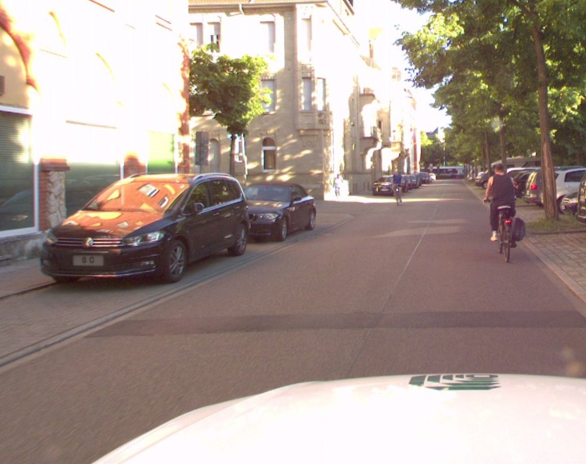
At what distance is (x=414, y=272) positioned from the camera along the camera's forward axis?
841 cm

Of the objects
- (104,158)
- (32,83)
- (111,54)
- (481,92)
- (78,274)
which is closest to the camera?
(78,274)

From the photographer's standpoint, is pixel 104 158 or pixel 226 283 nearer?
pixel 226 283

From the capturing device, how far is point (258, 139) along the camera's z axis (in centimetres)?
3472

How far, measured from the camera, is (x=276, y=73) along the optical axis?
3397 cm

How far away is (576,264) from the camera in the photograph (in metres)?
8.06

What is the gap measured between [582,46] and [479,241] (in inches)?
230

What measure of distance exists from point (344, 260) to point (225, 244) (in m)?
2.33

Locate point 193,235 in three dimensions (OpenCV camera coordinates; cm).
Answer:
(-149, 2, 976)

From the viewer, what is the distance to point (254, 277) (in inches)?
358

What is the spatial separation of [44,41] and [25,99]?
1266mm

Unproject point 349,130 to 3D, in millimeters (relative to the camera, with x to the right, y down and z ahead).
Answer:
(4254, -7297, 39955)

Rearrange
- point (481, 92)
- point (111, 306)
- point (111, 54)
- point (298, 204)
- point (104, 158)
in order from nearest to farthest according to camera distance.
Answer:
point (111, 306) < point (111, 54) < point (298, 204) < point (481, 92) < point (104, 158)

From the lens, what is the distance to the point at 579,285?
261 inches

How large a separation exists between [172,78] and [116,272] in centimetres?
938

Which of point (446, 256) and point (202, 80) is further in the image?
point (202, 80)

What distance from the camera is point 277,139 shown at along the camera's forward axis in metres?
34.4

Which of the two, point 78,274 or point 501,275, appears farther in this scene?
point 78,274

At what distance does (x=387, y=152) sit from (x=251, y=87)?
4241 cm

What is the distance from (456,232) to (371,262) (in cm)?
498

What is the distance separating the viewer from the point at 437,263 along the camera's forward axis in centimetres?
897

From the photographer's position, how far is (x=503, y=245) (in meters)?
9.21

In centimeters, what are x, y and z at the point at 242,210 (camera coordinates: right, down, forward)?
(-88, -43, 1161)
